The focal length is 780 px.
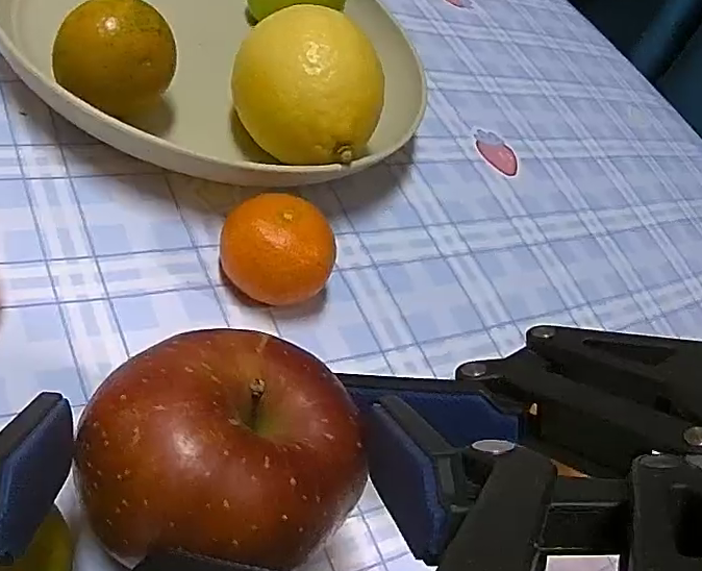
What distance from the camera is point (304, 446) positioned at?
0.485 feet

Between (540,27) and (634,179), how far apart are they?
5.88 inches

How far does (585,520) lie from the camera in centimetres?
10.1

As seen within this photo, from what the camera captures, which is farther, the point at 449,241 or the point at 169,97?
the point at 449,241

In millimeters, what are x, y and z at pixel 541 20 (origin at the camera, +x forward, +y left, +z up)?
(524, -141, 184)

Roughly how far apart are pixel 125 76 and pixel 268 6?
4.23 inches

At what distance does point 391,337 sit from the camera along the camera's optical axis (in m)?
0.269

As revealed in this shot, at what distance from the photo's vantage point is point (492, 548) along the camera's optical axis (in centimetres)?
8.2

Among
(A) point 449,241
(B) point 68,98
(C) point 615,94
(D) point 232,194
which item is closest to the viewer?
(B) point 68,98

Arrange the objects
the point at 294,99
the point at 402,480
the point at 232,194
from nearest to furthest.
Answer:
the point at 402,480 → the point at 294,99 → the point at 232,194

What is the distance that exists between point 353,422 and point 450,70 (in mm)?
295

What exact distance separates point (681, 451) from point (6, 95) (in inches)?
9.59

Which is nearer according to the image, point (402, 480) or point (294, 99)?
point (402, 480)

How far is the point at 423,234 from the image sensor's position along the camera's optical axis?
31.1 centimetres

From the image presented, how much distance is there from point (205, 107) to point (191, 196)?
45 millimetres

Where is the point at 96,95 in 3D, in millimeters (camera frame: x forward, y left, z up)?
(244, 84, 63)

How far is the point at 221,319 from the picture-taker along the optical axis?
0.790ft

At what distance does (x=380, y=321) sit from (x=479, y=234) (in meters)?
0.080

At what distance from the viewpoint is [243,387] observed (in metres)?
0.151

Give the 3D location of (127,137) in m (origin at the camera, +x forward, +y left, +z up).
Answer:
(0.237, 0.070, 0.047)

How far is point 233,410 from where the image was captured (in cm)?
14.7

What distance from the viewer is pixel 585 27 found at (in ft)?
1.857

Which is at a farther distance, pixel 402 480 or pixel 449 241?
pixel 449 241
